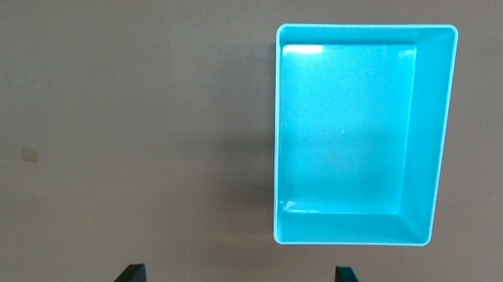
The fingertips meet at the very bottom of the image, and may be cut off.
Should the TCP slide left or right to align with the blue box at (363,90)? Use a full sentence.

With the gripper as reference, the blue box sits to the right.

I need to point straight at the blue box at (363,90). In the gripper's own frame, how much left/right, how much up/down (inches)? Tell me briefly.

Shift 7.0 inches to the right and 5.1 inches up.

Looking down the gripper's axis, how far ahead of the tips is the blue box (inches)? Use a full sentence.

Measured along the approach axis, the fingertips are short of the blue box by 15.1 inches.

